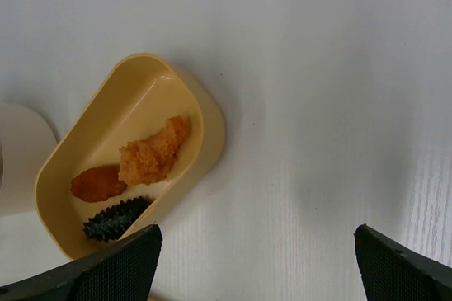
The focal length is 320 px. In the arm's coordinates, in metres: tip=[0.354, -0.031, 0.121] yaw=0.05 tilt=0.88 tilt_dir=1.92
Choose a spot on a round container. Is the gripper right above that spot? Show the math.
Round container: pixel (28, 141)
Going straight down, the gripper lands at: (303, 207)
Error right in the image: about -0.253 m
Error up in the image: about 0.055 m
Image right, in the arm's axes = (cos(yaw), sin(yaw)) = (cos(0.05), sin(0.05)) = (0.999, 0.050)
Image up, in the arm's axes = (-sin(yaw), cos(yaw)) = (-0.050, 0.999)
Move = error right * image right + error up * image up = -0.253 * (0.999, 0.050) + 0.055 * (-0.050, 0.999) = (-0.255, 0.042) m
Target = tip + move = (0.354, -0.031) + (-0.255, 0.042) = (0.099, 0.011) m
Length of the move = sqrt((-0.255)^2 + 0.042^2) = 0.258 m
Lined up (within 0.02 m)? 0.258 >= 0.02, so no
